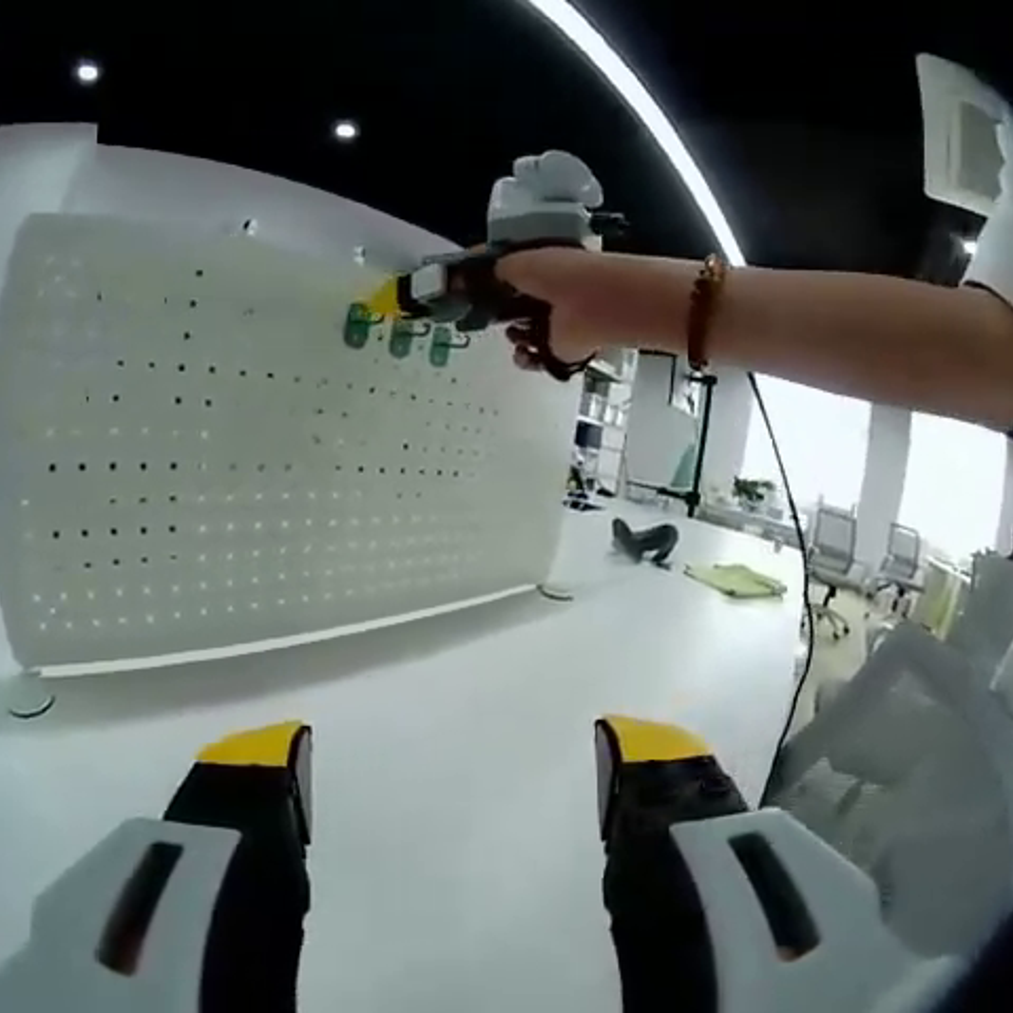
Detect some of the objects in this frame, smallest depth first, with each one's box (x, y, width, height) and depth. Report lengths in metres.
- brown bracelet: [686, 253, 44, 118]; 0.169 m
- green hook: [344, 302, 38, 46]; 0.381 m
- green hook: [390, 319, 41, 40]; 0.415 m
- green hook: [428, 325, 26, 42]; 0.451 m
- green cloth: [684, 563, 103, 36]; 0.853 m
- green potted plant: [732, 477, 43, 36]; 3.323 m

